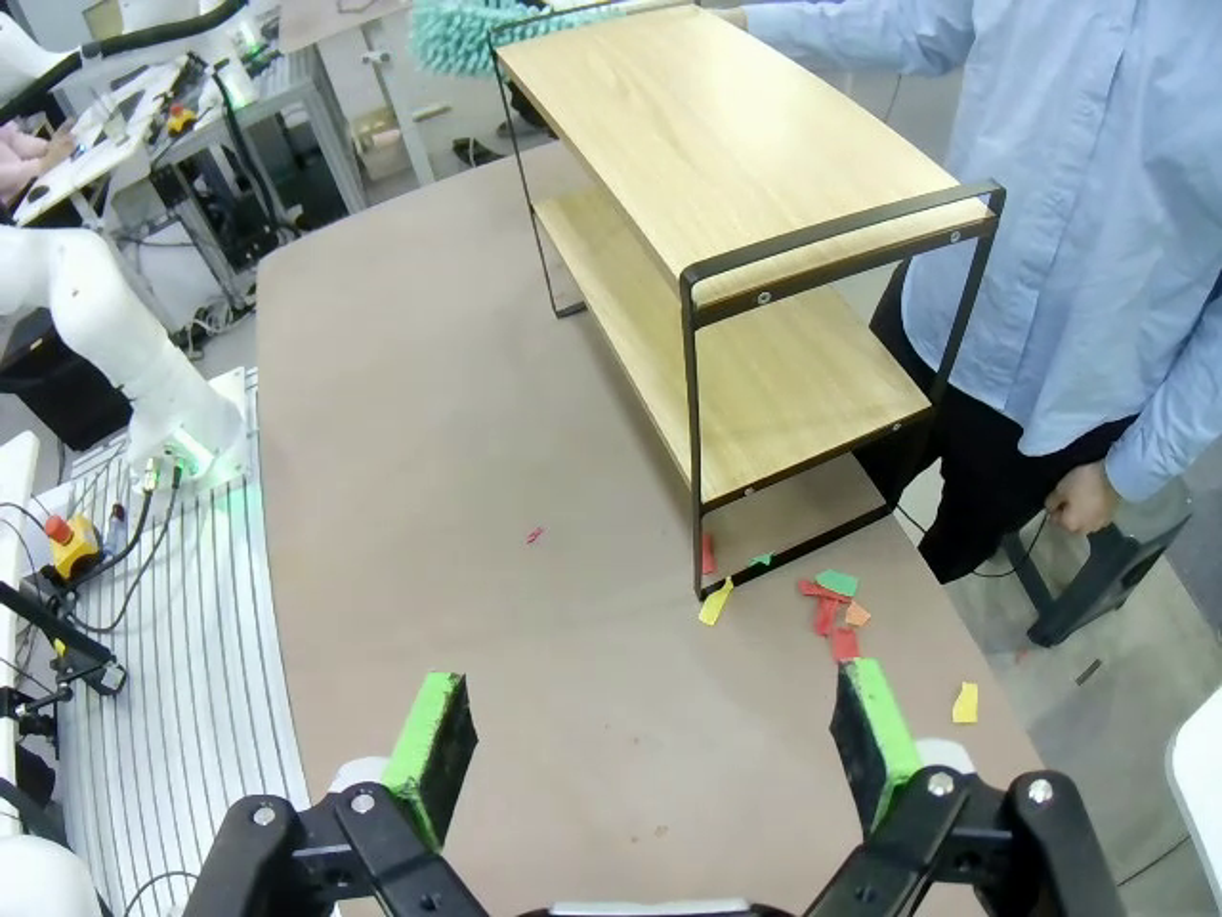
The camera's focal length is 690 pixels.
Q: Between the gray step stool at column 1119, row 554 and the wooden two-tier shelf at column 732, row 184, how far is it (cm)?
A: The straight-line distance between the wooden two-tier shelf at column 732, row 184 and the gray step stool at column 1119, row 554 is 106.9 centimetres.
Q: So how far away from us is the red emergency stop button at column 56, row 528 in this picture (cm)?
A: The depth of the red emergency stop button at column 56, row 528 is 81.1 centimetres.
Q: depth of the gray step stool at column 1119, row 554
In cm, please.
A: The gray step stool at column 1119, row 554 sits 96.9 centimetres from the camera.
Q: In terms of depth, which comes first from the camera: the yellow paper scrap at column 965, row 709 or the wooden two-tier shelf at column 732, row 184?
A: The nearer to the camera, of the yellow paper scrap at column 965, row 709 and the wooden two-tier shelf at column 732, row 184, is the wooden two-tier shelf.
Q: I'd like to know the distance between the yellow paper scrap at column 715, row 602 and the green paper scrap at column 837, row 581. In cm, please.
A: The actual distance between the yellow paper scrap at column 715, row 602 and the green paper scrap at column 837, row 581 is close to 11.2 centimetres.
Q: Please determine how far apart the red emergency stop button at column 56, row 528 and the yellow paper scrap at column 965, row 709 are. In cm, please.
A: From the red emergency stop button at column 56, row 528 to the yellow paper scrap at column 965, row 709 it is 119.4 centimetres.
